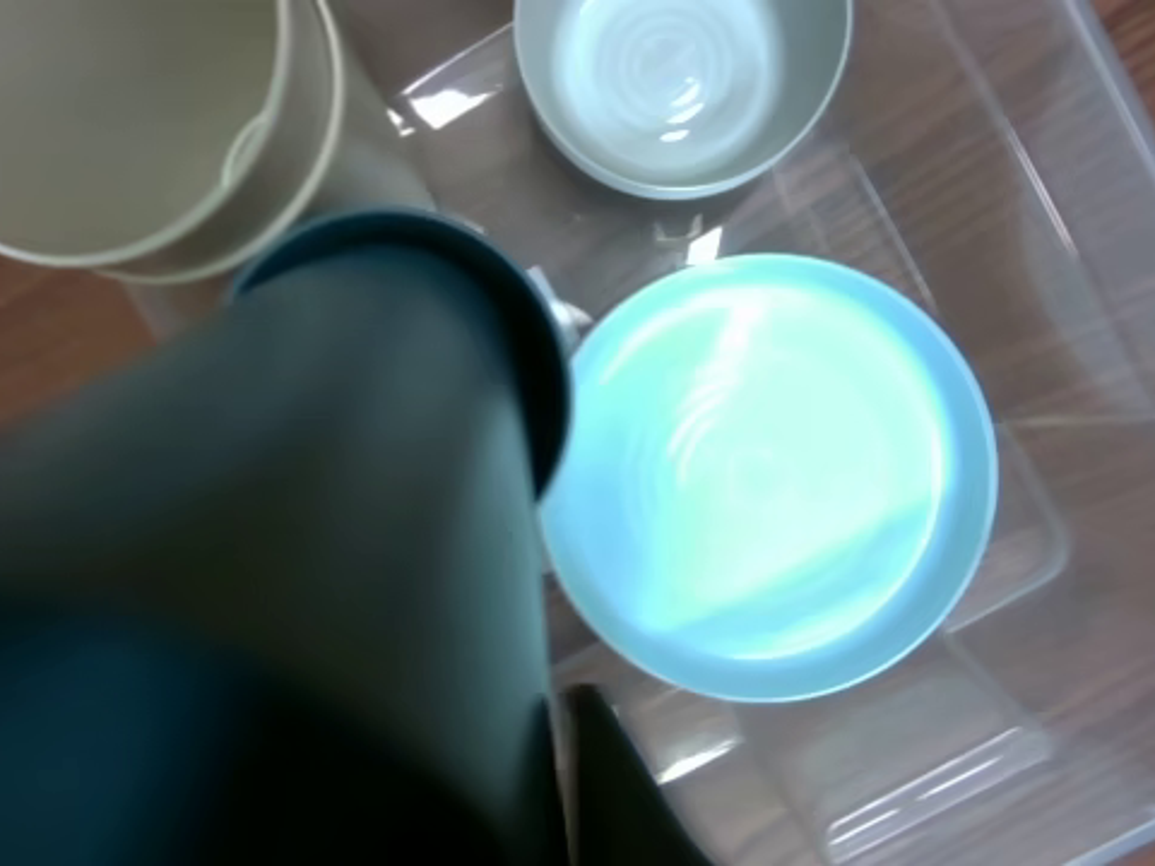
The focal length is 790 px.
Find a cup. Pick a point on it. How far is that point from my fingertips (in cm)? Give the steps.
Where the fingertips would meet: at (537, 711), depth: about 9.5 cm
Cup: at (677, 85), depth: about 32.4 cm
Ahead = object depth - fingertip depth = 32.4 - 9.5 = 22.9 cm
Right of the fingertips: about 5.6 cm
Down from the fingertips: about -17.9 cm
Distance = sqrt(ahead^2 + right^2 + down^2) = sqrt(22.9^2 + 5.6^2 + (-17.9)^2) = 29.6 cm
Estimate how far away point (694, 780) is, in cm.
37.2
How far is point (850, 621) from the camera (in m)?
0.339
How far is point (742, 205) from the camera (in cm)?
35.0
